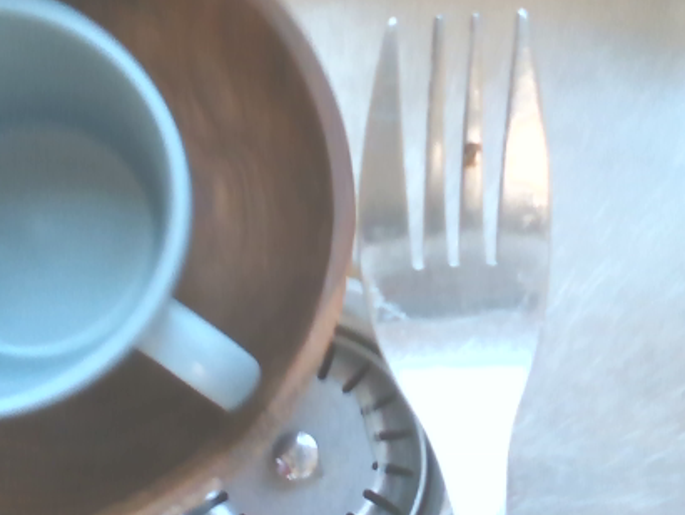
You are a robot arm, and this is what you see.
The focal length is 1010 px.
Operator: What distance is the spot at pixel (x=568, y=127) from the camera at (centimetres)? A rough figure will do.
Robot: around 33 cm
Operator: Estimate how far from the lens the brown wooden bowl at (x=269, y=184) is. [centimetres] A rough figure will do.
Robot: around 28 cm
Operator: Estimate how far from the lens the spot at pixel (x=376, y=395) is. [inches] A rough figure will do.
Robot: around 13 in
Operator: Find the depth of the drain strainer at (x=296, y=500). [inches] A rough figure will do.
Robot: around 12 in
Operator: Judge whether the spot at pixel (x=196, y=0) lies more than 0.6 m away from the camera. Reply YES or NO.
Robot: NO
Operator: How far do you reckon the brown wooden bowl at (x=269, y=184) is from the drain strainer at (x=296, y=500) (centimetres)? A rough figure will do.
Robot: around 10 cm
